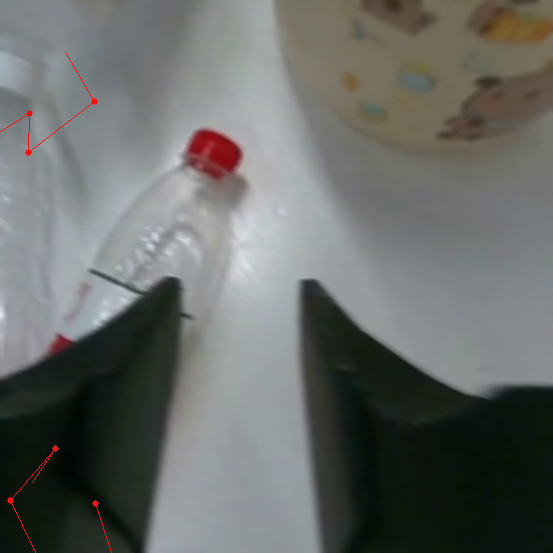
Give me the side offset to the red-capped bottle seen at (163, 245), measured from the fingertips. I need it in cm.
5.0 cm to the left, more or less.
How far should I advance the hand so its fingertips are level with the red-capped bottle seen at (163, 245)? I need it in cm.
It's 11.2 cm.
